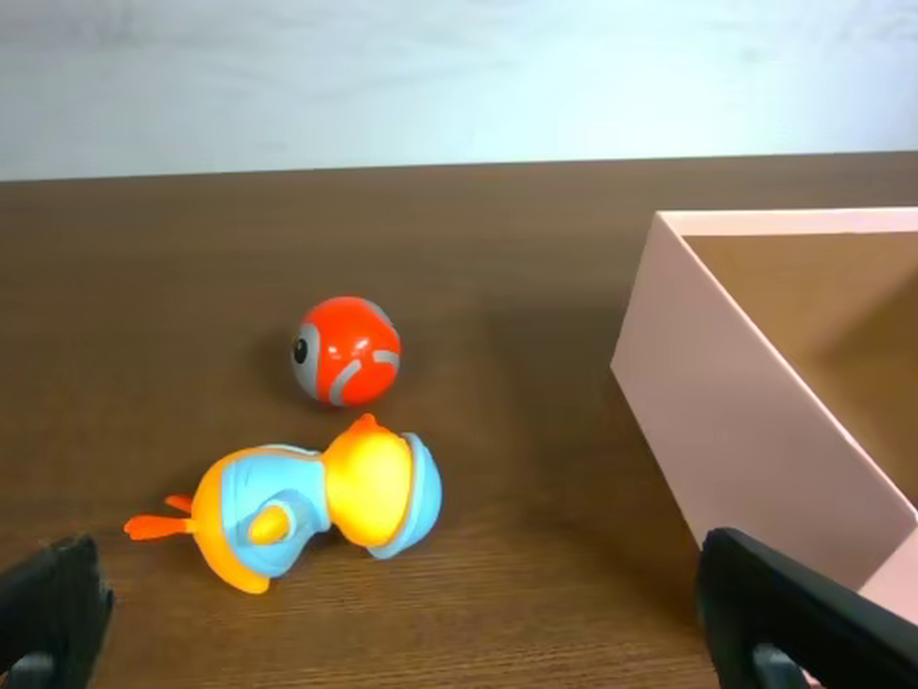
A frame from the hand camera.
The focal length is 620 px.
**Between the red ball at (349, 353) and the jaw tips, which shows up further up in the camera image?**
The red ball at (349, 353)

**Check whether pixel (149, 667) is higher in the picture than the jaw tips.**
No

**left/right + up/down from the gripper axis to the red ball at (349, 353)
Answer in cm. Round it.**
3 centimeters left / 7 centimeters down

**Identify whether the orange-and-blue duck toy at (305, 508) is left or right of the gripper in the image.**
Left

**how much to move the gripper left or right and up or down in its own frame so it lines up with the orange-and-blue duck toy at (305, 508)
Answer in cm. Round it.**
4 centimeters left / 9 centimeters down

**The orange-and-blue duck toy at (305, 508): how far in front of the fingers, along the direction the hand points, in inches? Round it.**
Approximately 5 inches

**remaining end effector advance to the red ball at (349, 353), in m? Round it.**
Approximately 0.21 meters

